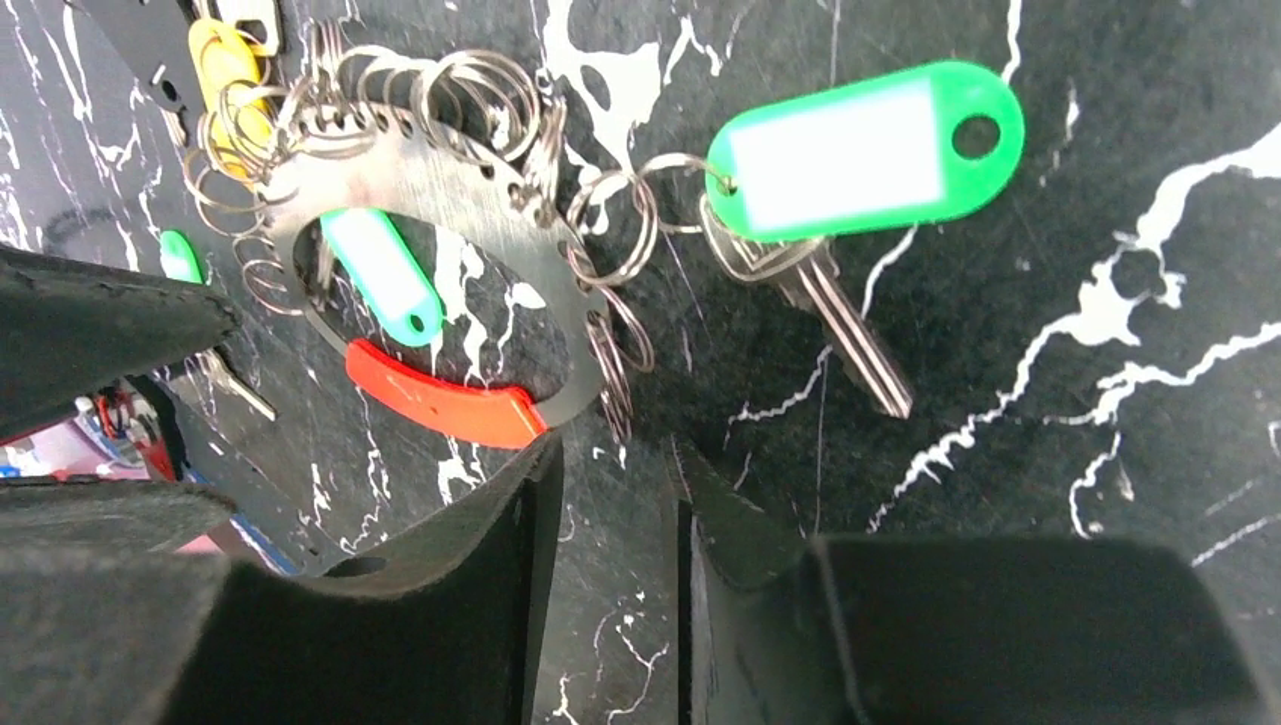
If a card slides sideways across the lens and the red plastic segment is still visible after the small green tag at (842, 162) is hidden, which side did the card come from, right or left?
right
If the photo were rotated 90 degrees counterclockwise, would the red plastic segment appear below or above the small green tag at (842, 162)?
below
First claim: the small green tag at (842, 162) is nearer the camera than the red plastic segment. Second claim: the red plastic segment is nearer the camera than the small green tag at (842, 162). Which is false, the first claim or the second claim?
the second claim
